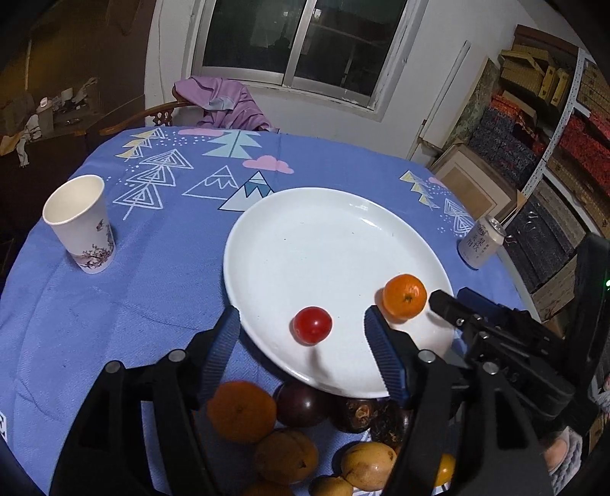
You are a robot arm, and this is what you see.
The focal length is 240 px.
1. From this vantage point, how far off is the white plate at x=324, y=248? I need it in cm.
27.4
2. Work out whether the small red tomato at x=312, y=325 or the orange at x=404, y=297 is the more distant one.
orange
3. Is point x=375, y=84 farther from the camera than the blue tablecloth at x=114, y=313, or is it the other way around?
point x=375, y=84
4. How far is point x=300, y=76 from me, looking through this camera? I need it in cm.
107.0
